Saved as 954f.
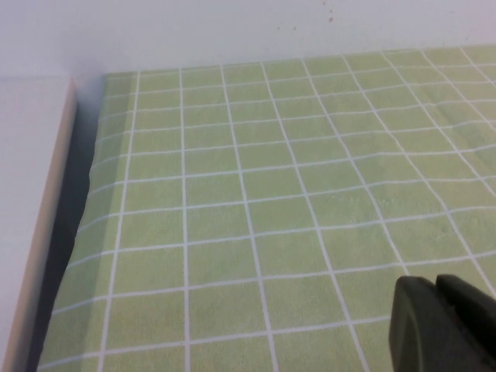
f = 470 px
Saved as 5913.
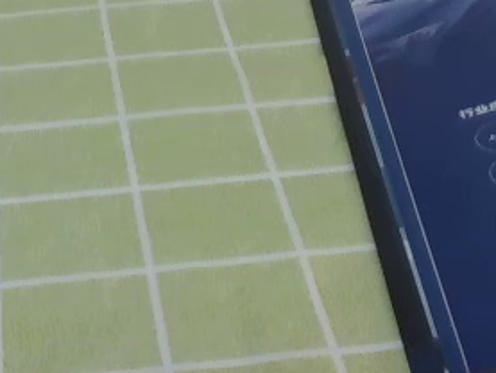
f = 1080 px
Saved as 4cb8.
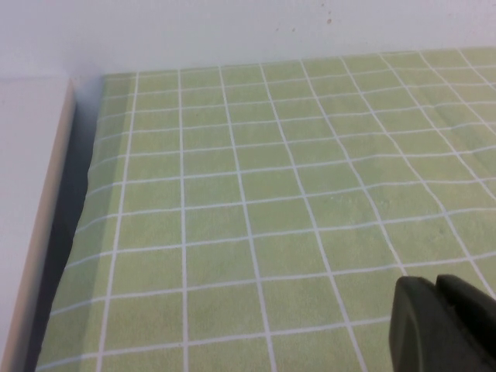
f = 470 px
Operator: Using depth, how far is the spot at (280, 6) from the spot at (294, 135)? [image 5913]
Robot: About 0.098 metres
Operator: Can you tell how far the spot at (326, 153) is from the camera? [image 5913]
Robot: About 0.422 metres
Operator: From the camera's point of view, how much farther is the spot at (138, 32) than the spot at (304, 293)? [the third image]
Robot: About 0.255 metres
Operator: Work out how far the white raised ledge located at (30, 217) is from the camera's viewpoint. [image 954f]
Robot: About 0.398 metres
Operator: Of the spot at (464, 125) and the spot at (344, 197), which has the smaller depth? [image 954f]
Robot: The spot at (344, 197)
